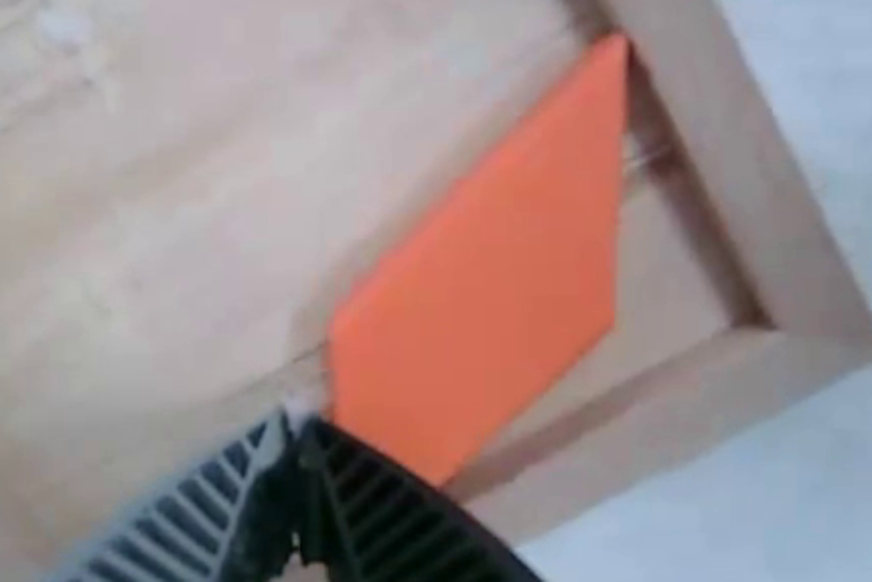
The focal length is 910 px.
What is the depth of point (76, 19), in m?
0.109
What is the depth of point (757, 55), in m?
0.107
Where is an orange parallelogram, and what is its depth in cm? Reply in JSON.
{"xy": [483, 291], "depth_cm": 11.4}
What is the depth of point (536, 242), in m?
0.113
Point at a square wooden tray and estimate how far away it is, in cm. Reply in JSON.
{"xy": [747, 175], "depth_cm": 11.1}
